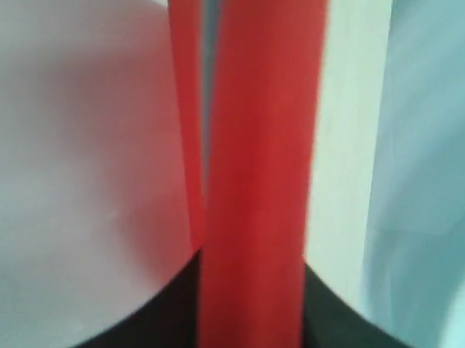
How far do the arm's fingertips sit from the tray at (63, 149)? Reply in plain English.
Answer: Straight-line range from the fingertips to the tray at (63, 149): 6.8 centimetres.
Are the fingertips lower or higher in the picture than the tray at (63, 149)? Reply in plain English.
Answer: The fingertips are lower in the picture.
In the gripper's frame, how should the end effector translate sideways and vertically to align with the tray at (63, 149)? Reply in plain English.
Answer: The alignment correction needed for the tray at (63, 149) in the end effector's frame is 5.5 centimetres left and 3.3 centimetres up.
